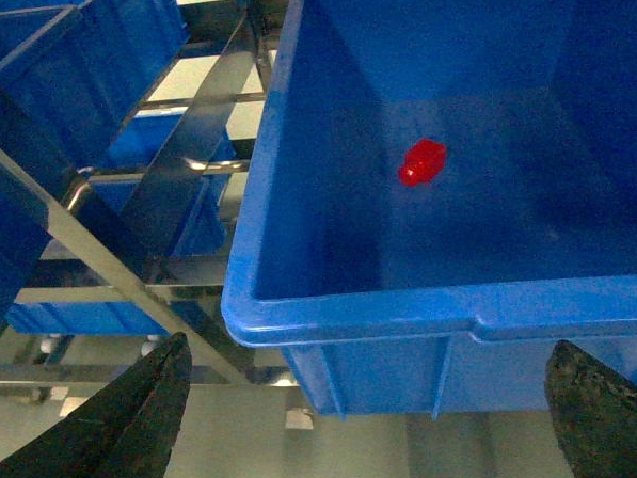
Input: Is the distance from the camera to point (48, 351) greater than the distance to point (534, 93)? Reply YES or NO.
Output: YES
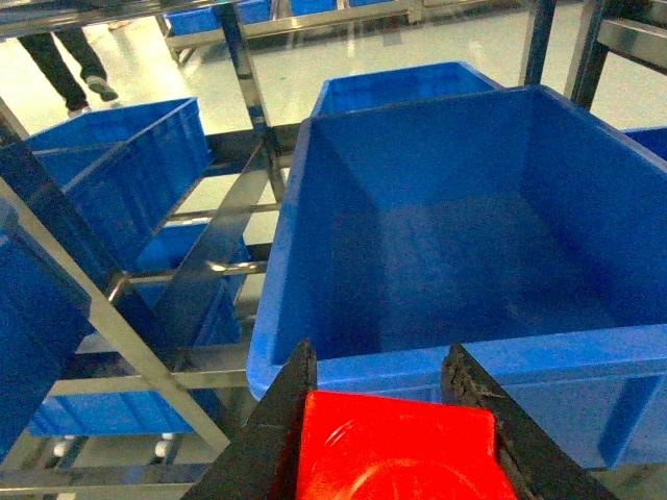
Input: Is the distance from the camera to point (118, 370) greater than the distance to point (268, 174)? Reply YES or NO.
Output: NO
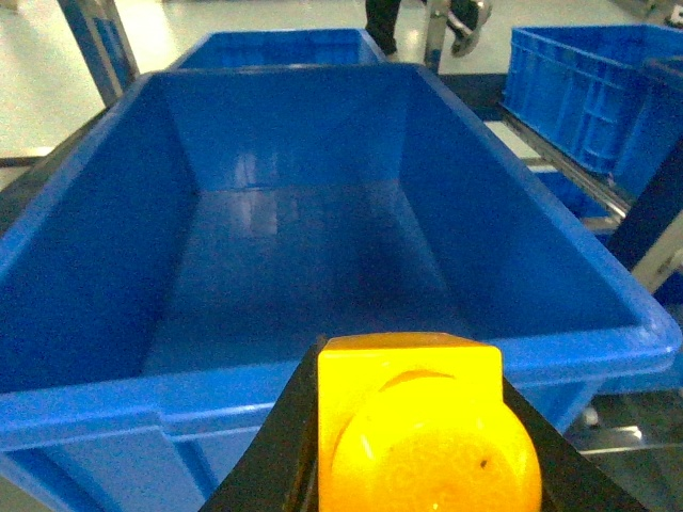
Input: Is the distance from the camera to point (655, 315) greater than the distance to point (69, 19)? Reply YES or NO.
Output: NO
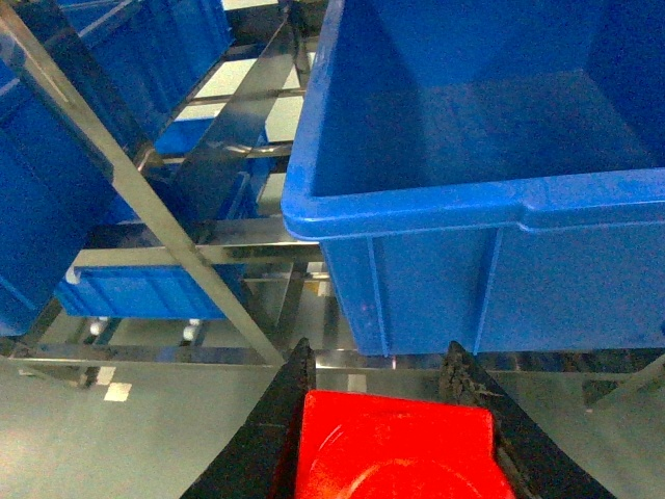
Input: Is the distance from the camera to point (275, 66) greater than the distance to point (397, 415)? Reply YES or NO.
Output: YES
